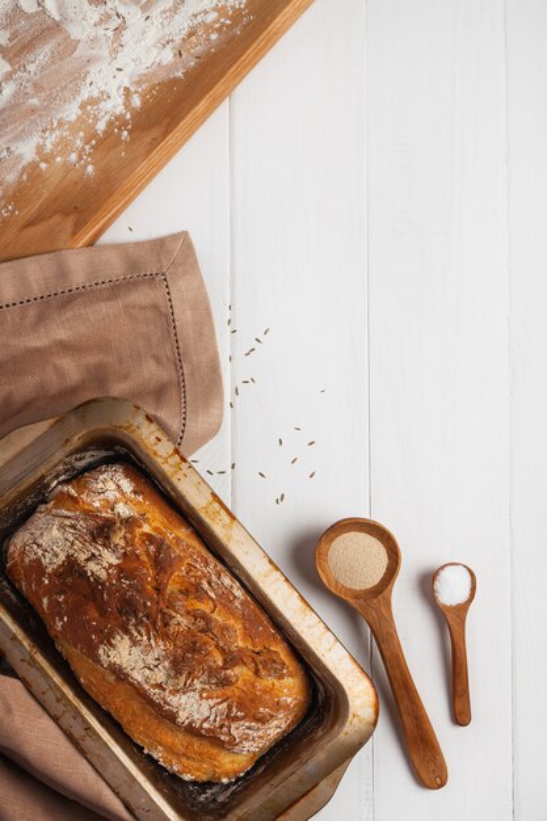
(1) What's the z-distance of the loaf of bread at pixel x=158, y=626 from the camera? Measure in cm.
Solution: 79.7 centimeters, roughly.
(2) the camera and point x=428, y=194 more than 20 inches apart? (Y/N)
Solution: Y.
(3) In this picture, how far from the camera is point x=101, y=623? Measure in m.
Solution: I'd say 0.800 meters.
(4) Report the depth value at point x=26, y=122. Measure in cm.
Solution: It's 90.3 centimeters away.
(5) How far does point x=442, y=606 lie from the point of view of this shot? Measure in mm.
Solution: Somewhere near 920 millimeters.
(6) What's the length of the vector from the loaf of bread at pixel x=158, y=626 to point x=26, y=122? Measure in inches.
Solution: 14.3 inches or so.
